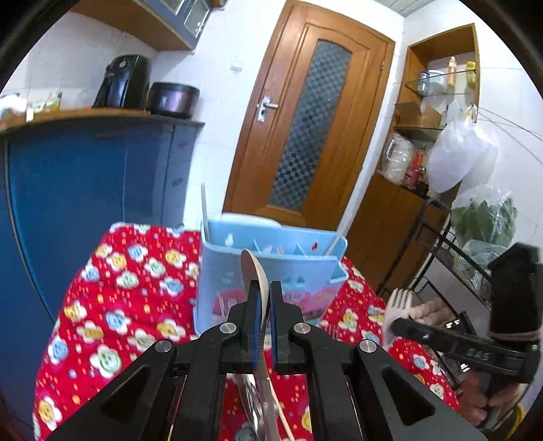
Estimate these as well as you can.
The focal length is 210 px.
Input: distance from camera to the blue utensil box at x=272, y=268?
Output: 202mm
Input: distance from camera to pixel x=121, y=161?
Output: 558mm
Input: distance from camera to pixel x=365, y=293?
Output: 410mm
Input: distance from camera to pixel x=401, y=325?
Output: 150mm
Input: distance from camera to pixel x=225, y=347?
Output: 65mm
